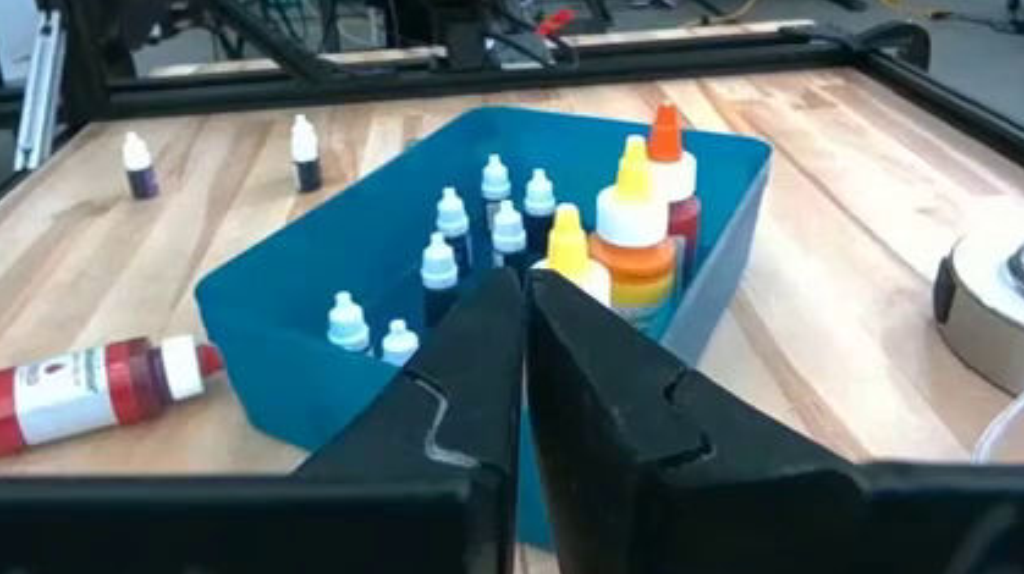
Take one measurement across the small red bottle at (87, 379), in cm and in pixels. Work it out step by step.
Actual size ≈ 3.4 cm
Edge pixels: (80, 351), (100, 429)
Size in the image = √((100 − 80)² + (429 − 351)²) = 81 px
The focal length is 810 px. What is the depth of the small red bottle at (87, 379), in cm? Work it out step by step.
Distance from the camera = focal length × actual size ÷ size in the image = 810 × 3.4 ÷ 81 = 34.0 cm
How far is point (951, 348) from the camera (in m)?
0.361
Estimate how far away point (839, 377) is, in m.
0.350
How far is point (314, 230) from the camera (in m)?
0.383
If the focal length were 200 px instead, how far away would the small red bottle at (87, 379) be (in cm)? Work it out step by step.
Distance from the camera = focal length × actual size ÷ size in the image = 200 × 3.4 ÷ 81 = 8.4 cm
